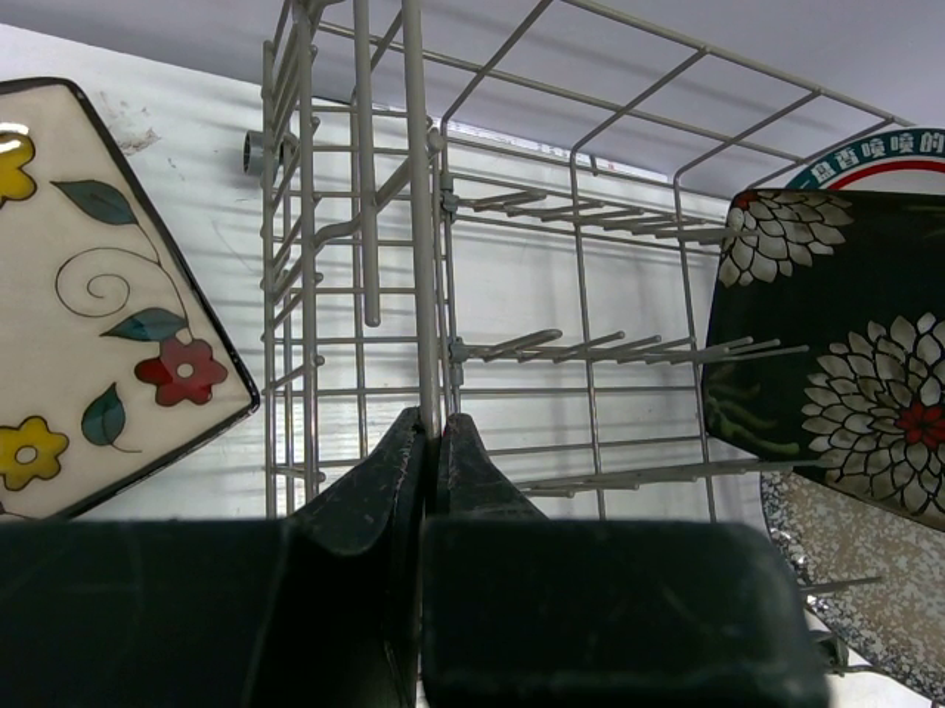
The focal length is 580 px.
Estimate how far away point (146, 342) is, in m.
0.309
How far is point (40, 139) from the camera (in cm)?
30.1
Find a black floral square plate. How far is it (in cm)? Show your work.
Position in the image: (832, 273)
Edge pixels: (823, 192), (823, 483)
Apparent size = 483 - 192 = 291 px
Real size: about 20.8 cm
Distance = focal length * real size / apparent size = 580 * 20.8 / 291 = 41.5 cm
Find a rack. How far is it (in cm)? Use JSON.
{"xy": [576, 213], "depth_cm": 46.7}
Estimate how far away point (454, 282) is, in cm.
40.3
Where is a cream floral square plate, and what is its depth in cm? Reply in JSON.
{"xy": [123, 375], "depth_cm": 30.3}
